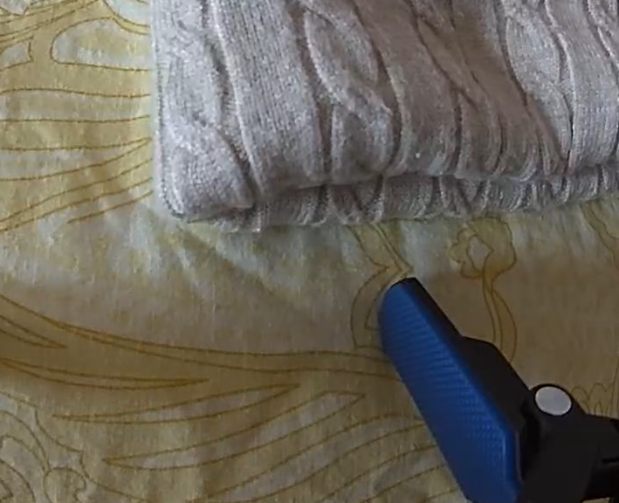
For this image, determine the depth of the spot at pixel (140, 151). In inches, please. Answer: 4.5 inches
Seen from the camera, which is farther off, the spot at pixel (304, 486) or the spot at pixel (479, 426)? Answer: the spot at pixel (304, 486)
What distance is the spot at pixel (576, 3) from the camera at? In inches, please. Answer: 4.4 inches
From where this photo was taken, how far away is the spot at pixel (170, 31)? In inches, please. Answer: 3.5 inches
What depth would a depth sensor at the camera report for the spot at pixel (186, 236)? In inches, please. Answer: 4.5 inches
At what distance from the camera does the spot at pixel (320, 44) appear? In inches, please. Answer: 3.4 inches
